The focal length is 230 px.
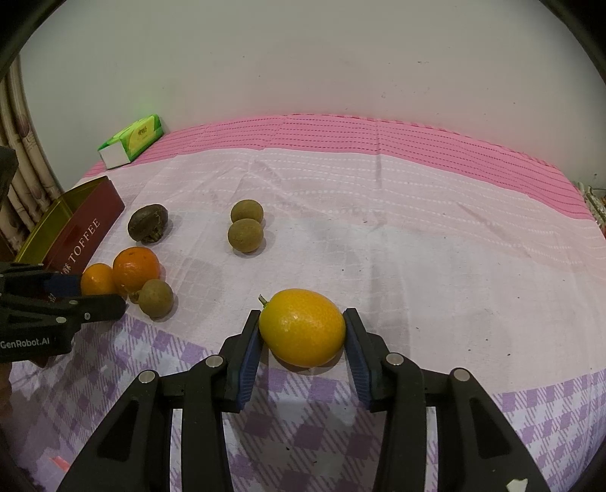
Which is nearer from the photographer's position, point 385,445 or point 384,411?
point 385,445

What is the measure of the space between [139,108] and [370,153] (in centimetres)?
53.8

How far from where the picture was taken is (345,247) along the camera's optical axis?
6.32 inches

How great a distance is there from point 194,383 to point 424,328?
120 mm

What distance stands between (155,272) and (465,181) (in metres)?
0.32

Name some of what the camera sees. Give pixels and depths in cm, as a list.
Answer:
- yellow-orange fruit [303,326]: 9.5 cm

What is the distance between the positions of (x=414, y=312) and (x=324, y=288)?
5.7cm

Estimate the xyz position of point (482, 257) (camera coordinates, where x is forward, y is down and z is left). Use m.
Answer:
(0.143, 0.000, -0.143)

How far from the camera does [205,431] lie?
1.79 inches

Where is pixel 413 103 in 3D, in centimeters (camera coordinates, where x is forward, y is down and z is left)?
(29.6, -25.7, -18.8)

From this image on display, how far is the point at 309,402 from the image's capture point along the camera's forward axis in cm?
9.9

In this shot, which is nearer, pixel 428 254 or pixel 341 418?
pixel 341 418

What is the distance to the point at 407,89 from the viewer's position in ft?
0.92

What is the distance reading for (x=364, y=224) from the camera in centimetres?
17.3

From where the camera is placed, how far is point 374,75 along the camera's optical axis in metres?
0.28

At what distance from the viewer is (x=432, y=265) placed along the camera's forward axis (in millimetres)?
144

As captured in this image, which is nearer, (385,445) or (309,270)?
(385,445)

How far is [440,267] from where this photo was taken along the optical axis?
0.14 m
